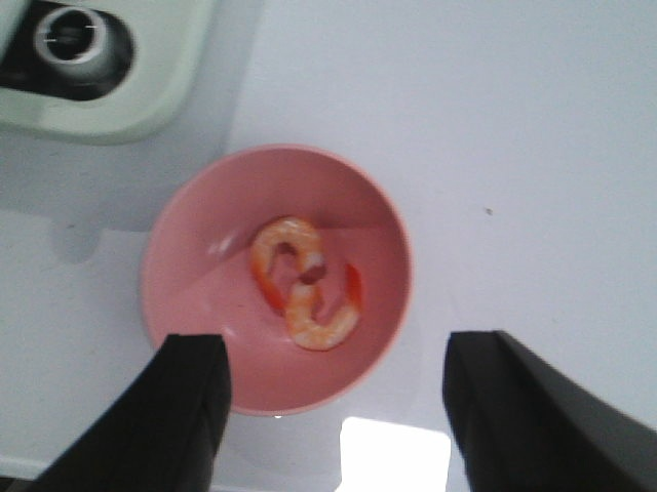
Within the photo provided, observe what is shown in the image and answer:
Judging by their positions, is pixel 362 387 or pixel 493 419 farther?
pixel 362 387

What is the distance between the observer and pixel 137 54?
0.885 ft

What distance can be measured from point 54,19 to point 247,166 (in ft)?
0.384

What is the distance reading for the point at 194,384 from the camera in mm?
91

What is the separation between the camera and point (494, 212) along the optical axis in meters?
0.320

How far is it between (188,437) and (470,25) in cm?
33.8

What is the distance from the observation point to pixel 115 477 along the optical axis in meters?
0.071

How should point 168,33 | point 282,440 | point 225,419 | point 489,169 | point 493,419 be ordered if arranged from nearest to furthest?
point 493,419
point 225,419
point 168,33
point 282,440
point 489,169

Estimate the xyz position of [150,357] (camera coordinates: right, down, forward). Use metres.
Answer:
(-0.104, 0.073, 0.301)

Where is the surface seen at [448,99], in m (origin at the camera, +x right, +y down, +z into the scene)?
(0.081, -0.088, 0.333)

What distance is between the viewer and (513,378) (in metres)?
0.094

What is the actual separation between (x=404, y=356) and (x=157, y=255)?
0.155 meters

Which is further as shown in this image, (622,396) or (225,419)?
(622,396)

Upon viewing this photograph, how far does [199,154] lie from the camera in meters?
0.323

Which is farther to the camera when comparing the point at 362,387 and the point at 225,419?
the point at 362,387

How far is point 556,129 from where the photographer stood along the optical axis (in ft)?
1.088

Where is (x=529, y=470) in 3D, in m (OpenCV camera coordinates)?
(0.030, 0.035, 0.075)

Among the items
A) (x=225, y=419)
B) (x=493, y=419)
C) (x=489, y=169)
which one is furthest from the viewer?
(x=489, y=169)

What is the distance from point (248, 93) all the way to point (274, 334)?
156 millimetres

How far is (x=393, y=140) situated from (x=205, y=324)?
6.41 inches

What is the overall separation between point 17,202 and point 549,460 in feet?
1.082

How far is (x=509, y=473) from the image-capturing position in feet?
0.249

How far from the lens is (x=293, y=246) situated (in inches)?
11.85
